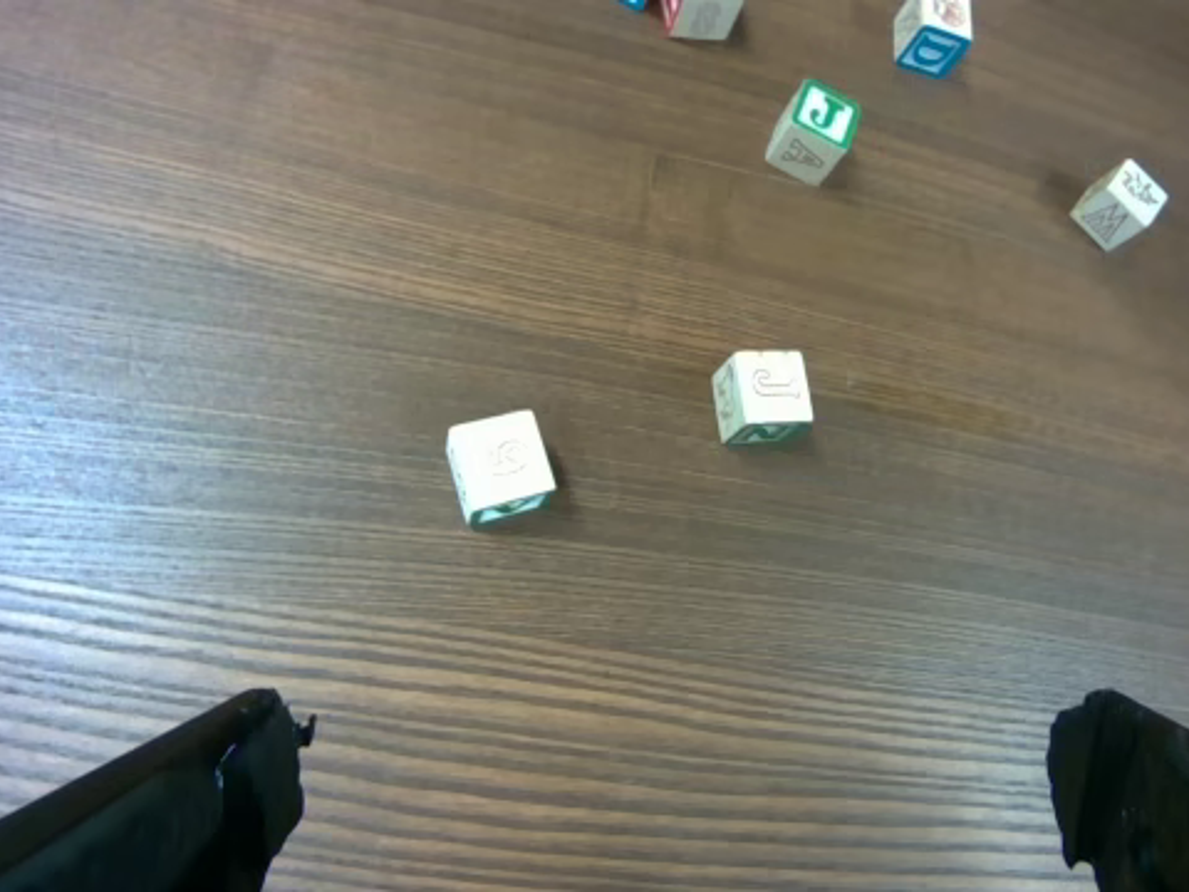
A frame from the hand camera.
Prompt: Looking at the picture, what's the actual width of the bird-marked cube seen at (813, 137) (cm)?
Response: 3.4 centimetres

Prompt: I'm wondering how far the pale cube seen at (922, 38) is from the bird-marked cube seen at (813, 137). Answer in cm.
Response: 11.0 centimetres

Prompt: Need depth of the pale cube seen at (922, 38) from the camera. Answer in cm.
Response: 41.6 centimetres

